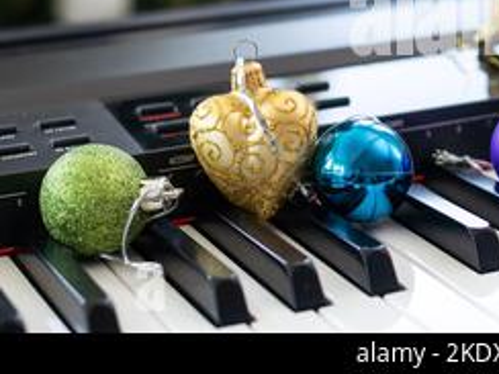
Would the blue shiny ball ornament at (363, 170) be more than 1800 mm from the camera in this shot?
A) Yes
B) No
B) No
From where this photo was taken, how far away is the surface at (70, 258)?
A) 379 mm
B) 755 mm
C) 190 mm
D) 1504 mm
B) 755 mm
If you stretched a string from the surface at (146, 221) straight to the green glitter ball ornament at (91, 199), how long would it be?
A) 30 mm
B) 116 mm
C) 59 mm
A) 30 mm
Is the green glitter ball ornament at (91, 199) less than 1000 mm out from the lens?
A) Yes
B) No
A) Yes
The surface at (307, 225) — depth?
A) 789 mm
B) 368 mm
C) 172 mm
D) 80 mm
A) 789 mm
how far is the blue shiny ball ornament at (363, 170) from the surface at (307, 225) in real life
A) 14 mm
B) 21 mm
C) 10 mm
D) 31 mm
D) 31 mm
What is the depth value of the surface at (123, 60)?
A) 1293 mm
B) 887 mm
B) 887 mm
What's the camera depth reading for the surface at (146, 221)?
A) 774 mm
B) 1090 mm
A) 774 mm
